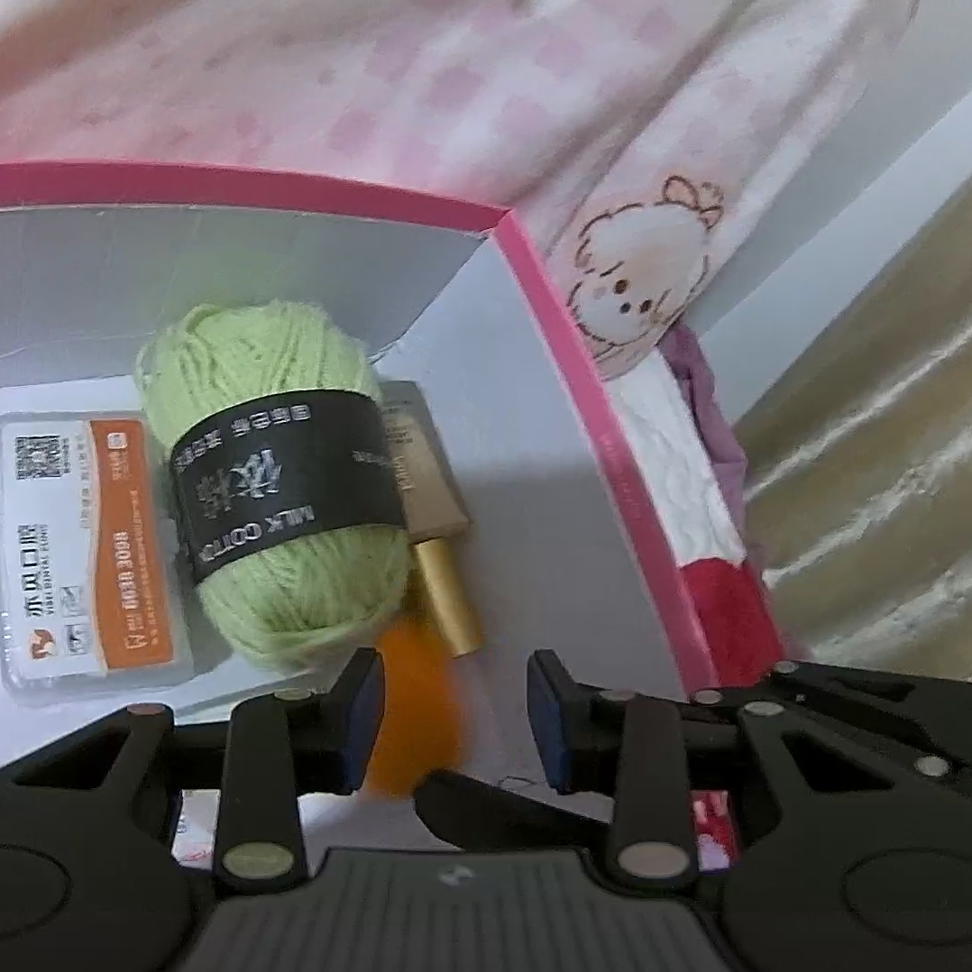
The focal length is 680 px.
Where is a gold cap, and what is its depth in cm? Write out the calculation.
Position in the image: (444, 575)
Edges: (424, 541), (467, 655)
Size in the image = sqrt((467 - 424)**2 + (655 - 541)**2) = 122 px
Actual size ~ 4.5 cm
Depth = focal length * actual size / size in the image = 680 * 4.5 / 122 = 25.1 cm
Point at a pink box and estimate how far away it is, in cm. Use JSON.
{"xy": [562, 314], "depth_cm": 21.5}
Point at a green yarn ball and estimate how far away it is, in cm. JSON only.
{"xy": [281, 485], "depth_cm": 17.9}
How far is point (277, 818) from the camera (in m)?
0.068
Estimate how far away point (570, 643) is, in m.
0.230
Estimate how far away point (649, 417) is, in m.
0.400
